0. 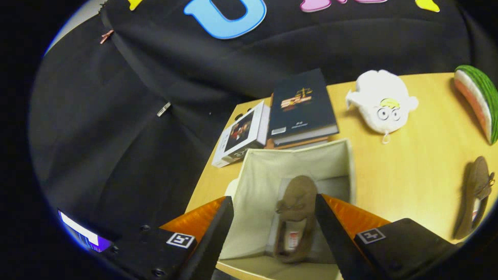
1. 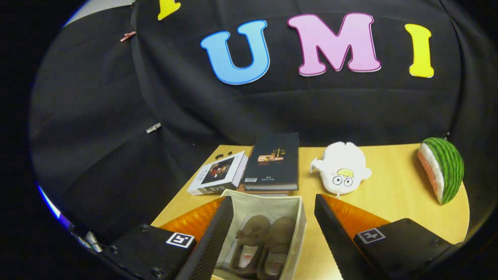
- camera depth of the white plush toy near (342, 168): 42.2 centimetres.
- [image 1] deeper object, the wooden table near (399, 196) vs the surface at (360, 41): The surface at (360, 41).
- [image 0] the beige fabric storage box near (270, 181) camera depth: 34.6 centimetres.
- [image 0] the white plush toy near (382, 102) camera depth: 28.1 centimetres.
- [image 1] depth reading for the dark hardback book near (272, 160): 52.9 centimetres.
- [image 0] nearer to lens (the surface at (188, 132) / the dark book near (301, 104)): The dark book near (301, 104).
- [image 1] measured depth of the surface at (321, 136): 73.4 centimetres.
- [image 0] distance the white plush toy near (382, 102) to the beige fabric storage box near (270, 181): 32.9 centimetres.
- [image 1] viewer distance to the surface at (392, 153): 48.3 centimetres.
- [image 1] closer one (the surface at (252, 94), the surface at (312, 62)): The surface at (312, 62).
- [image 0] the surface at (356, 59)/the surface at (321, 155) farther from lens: The surface at (356, 59).
